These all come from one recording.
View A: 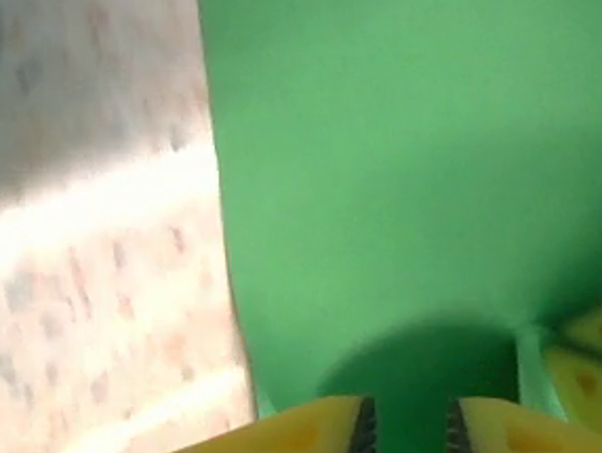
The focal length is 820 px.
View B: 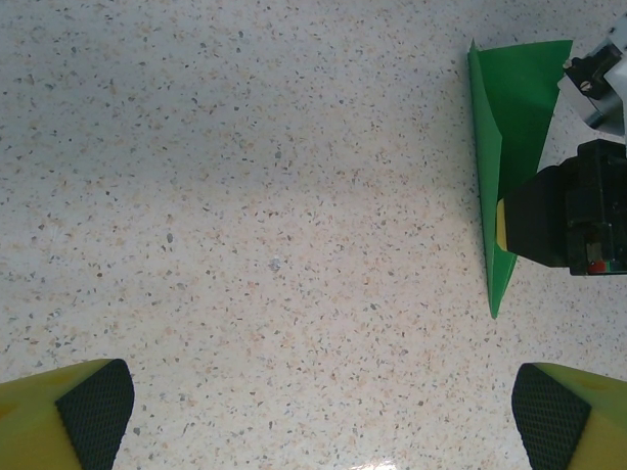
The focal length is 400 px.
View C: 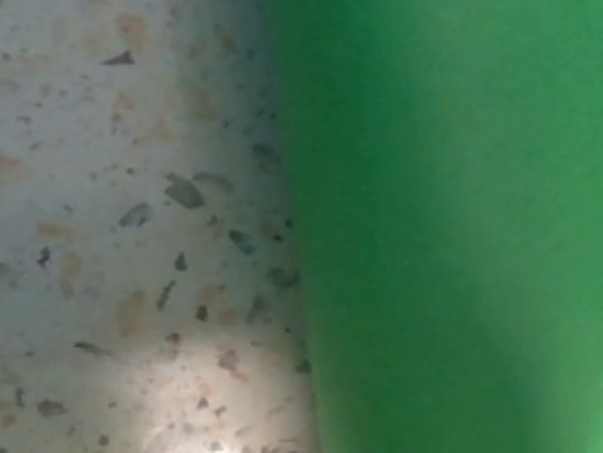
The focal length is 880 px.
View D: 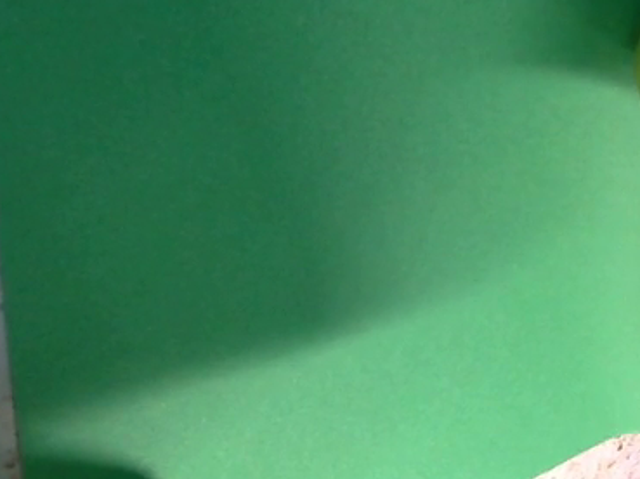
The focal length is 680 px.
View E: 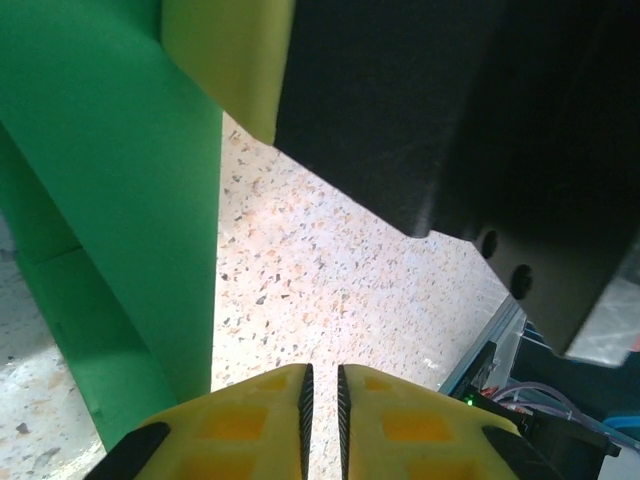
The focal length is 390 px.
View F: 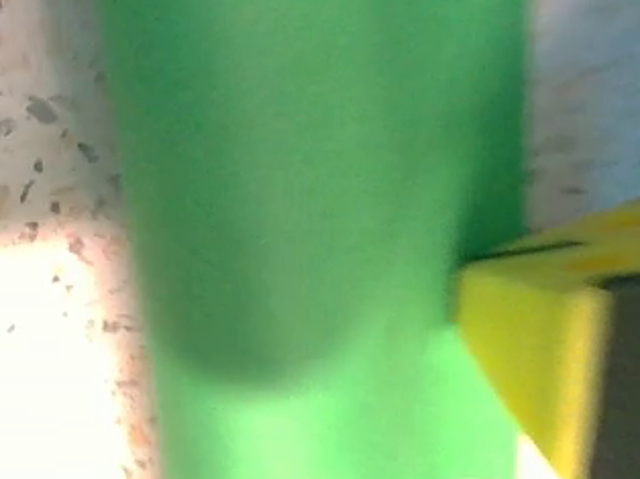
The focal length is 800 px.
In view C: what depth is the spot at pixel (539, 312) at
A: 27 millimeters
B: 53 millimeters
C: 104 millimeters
C
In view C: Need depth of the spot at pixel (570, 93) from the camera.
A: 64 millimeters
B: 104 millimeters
B
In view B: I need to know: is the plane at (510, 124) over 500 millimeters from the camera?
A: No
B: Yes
A
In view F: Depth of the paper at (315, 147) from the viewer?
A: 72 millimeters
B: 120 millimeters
B
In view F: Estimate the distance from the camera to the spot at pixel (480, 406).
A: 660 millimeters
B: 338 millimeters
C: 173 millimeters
C
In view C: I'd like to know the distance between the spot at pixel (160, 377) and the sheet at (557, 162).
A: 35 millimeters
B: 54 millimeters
B
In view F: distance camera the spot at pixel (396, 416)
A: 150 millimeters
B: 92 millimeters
A
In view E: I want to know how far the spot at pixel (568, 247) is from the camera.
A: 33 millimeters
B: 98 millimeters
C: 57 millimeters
C
